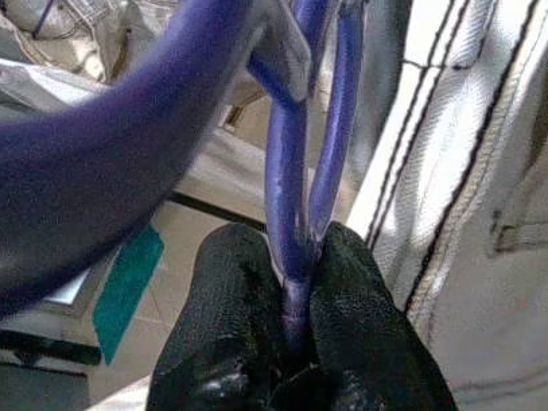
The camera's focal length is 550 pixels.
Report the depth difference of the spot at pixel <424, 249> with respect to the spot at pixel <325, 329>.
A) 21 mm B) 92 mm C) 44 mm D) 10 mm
C)

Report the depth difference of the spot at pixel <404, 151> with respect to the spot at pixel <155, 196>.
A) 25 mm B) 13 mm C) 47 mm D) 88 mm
C)

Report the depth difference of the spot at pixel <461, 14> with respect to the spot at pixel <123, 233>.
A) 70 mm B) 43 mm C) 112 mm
B)

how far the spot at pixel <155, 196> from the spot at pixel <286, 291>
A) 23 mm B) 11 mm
A)

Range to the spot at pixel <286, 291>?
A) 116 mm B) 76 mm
B)

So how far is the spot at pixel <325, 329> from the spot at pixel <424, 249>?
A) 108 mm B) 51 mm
B)

